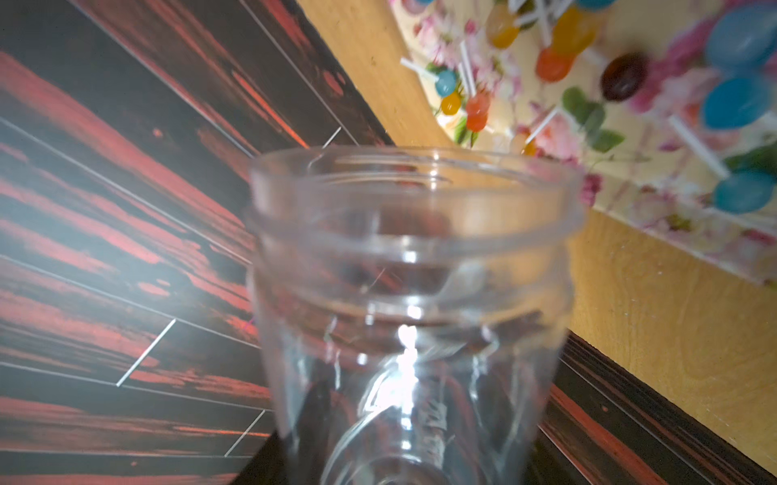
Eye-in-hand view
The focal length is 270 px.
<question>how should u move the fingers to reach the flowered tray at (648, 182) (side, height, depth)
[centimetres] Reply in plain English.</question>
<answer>11.3 centimeters to the right, 5.6 centimeters up and 5.9 centimeters forward in the gripper frame.</answer>
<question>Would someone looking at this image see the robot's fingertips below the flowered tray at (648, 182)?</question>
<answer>Yes.</answer>
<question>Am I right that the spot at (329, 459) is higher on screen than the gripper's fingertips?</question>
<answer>No.</answer>
